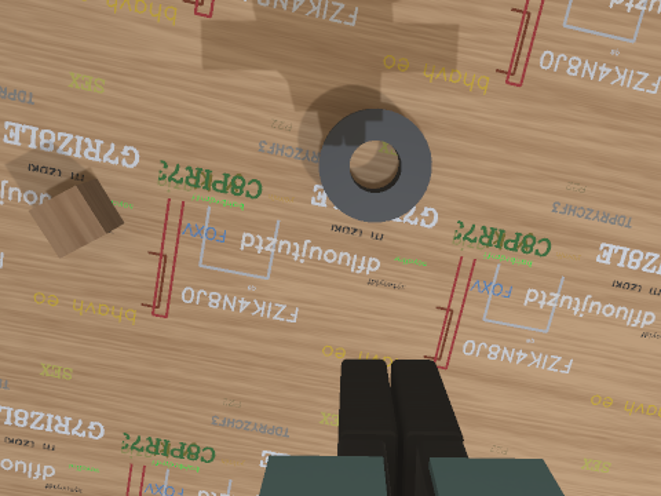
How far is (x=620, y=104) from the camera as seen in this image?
382mm

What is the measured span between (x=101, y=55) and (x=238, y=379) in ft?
0.74

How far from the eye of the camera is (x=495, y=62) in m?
0.38

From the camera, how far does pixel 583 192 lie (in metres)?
0.40

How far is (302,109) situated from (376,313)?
14.3cm

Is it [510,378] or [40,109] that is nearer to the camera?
[40,109]

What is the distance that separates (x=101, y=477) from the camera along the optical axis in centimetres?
44.6

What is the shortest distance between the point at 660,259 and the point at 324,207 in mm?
229

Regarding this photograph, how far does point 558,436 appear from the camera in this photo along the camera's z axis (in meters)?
0.44

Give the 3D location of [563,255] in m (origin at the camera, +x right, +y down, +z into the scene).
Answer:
(0.156, 0.005, 0.405)

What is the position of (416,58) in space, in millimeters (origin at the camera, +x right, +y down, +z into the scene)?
(53, -117, 376)

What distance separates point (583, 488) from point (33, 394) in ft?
1.31

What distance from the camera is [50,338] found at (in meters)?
0.42

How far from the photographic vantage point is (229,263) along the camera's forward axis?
0.41 metres

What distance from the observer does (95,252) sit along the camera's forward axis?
16.02 inches

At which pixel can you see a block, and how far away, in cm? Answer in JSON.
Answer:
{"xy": [76, 217], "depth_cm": 36.8}
